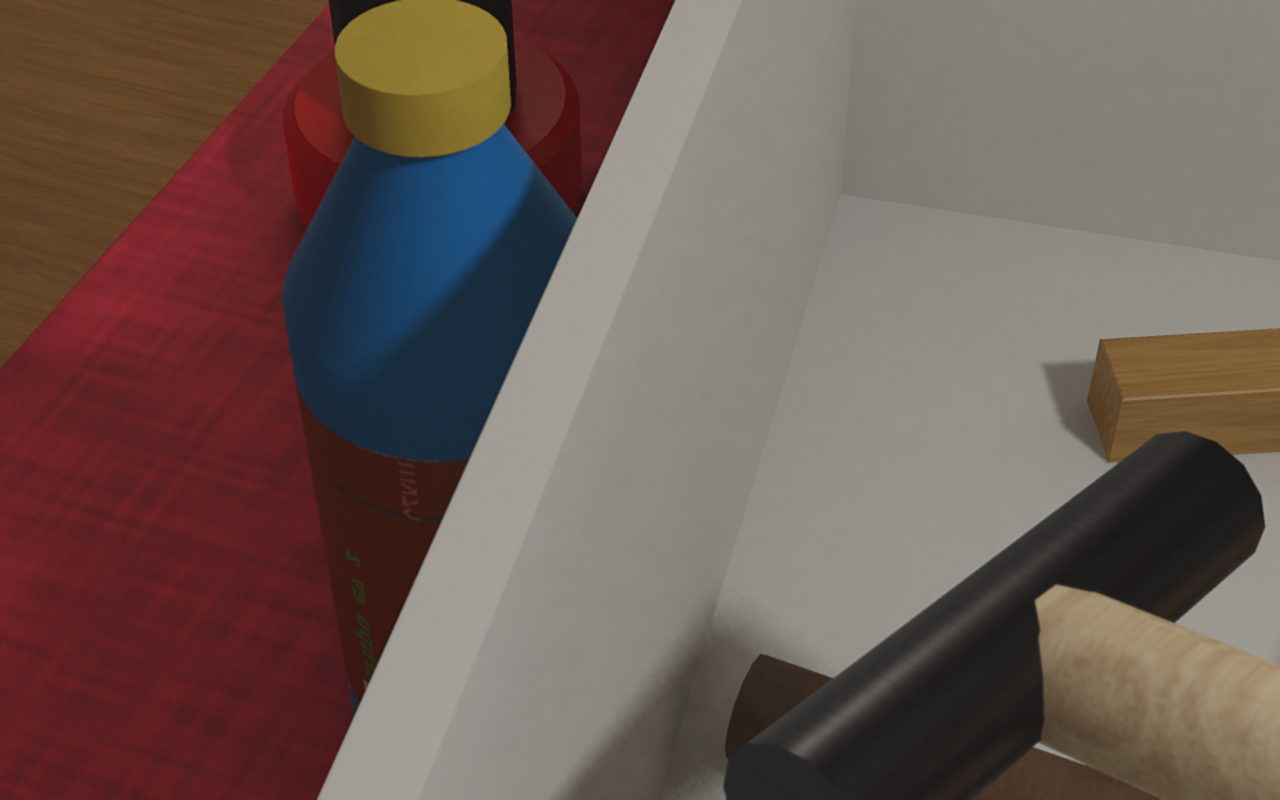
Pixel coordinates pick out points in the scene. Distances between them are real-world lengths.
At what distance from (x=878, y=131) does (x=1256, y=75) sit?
107 mm

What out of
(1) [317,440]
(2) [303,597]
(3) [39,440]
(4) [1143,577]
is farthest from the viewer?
(3) [39,440]

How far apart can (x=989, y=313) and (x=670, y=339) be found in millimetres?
221

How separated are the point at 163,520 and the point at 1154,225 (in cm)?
29.2

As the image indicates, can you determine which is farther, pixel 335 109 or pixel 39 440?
pixel 335 109

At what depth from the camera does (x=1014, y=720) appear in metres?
0.29

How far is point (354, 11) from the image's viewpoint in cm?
54.0

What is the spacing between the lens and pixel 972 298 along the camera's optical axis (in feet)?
1.85

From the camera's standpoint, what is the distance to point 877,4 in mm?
552

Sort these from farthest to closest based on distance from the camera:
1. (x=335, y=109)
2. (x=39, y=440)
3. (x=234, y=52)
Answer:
(x=234, y=52), (x=335, y=109), (x=39, y=440)

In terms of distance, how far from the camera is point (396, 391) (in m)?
0.36

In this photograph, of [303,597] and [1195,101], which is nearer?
[303,597]

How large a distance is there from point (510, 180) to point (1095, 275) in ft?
0.86

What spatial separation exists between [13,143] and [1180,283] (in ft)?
4.44

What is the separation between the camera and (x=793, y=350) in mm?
550

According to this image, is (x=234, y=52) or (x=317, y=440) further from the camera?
(x=234, y=52)

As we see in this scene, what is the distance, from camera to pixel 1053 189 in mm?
579

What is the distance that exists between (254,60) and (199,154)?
122.4 cm

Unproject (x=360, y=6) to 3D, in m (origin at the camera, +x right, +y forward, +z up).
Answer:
(-0.075, 0.537, 0.106)

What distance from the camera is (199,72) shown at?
1792 mm

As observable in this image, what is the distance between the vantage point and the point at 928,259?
1.896 ft

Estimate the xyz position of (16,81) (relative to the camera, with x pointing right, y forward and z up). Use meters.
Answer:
(-0.558, 1.784, 0.285)

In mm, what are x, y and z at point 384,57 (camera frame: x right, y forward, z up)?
(-44, 345, 59)
